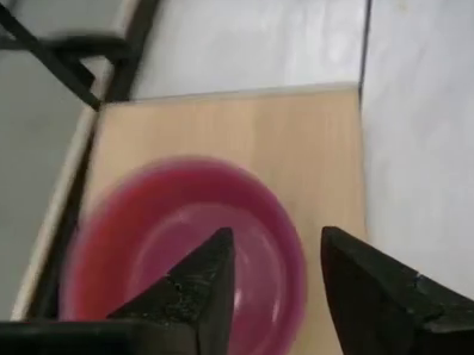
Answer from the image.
With the gripper as reference, the pink bowl @ column 189, row 195 sits to the left.
To be level with the pink bowl @ column 189, row 195, the gripper must still advance 110 mm.
